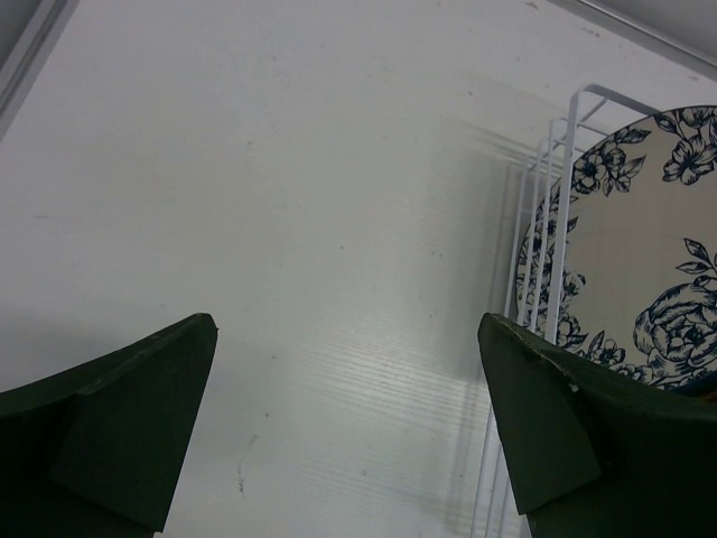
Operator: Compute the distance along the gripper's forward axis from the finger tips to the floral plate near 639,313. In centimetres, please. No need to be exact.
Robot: 9 centimetres
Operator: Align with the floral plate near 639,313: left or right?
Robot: right
